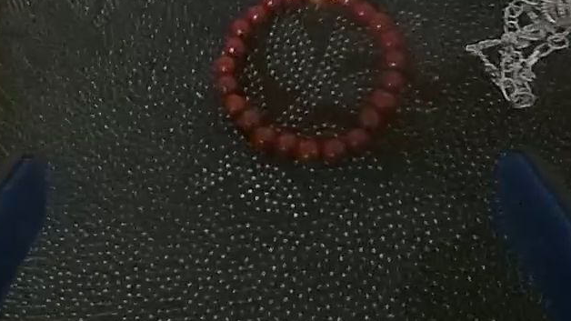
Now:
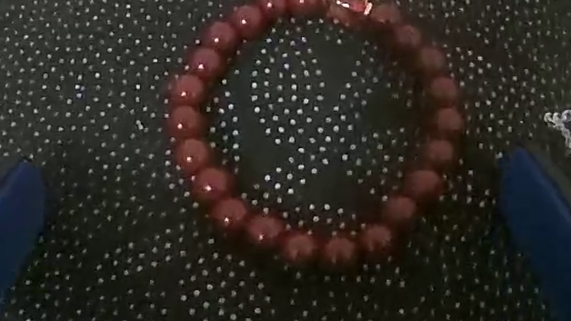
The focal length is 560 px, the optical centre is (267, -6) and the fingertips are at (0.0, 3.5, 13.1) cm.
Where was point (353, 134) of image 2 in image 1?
[336, 77]
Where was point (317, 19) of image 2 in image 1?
[304, 7]
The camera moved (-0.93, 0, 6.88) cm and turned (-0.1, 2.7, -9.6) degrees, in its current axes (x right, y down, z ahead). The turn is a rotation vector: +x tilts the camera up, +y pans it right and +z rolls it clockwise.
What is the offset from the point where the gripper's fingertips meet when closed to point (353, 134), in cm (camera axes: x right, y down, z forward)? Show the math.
Match in image 1: (336, 77)
Lens distortion: small
With the camera's turn undone = (336, 77) rotated by (0.1, -2.7, 9.6) degrees = (295, 84)
Parallax in x = 295 - 353 = -58 px
Pixels from centre = 295 - 267 = 28 px
Depth = (focal length * move right - pixels from centre * move ahead) / parallax = (560 * (-0.93) - 28 * 6.88) / (-58) = (-520.8 - 192.64) / (-58) = -713.44 / (-58) = 12.3 cm
Right of the camera = (x - centre x) * depth / focal length = (353 - 267) * 12.3 / 560 = 1.9 cm
Down from the camera = (y - centre y) * depth / focal length = (134 - (-6)) * 12.3 / 560 = 3.1 cm
Offset = (right, down, depth) - fingertips = (1.9, 3.1, 12.3) - (0.0, 3.5, 13.1) = (1.9, -0.4, -0.8) cm
Between the fingers? yes
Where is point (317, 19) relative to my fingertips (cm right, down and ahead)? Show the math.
Match in image 1: (304, 7)
Lens distortion: small
With the camera's turn undone = (304, 7) rotated by (0.1, -2.7, 9.6) degrees = (275, 10)
Parallax in x = 275 - 317 = -42 px
Pixels from centre = 275 - 267 = 8 px
Depth = (focal length * move right - pixels from centre * move ahead) / parallax = (560 * (-0.93) - 8 * 6.88) / (-42) = (-520.8 - 55.04) / (-42) = -575.84 / (-42) = 13.7 cm
Right of the camera = (x - centre x) * depth / focal length = (317 - 267) * 13.7 / 560 = 1.2 cm
Down from the camera = (y - centre y) * depth / focal length = (19 - (-6)) * 13.7 / 560 = 0.6 cm
Offset = (right, down, depth) - fingertips = (1.2, 0.6, 13.7) - (0.0, 3.5, 13.1) = (1.2, -2.9, 0.6) cm
Between the fingers? no
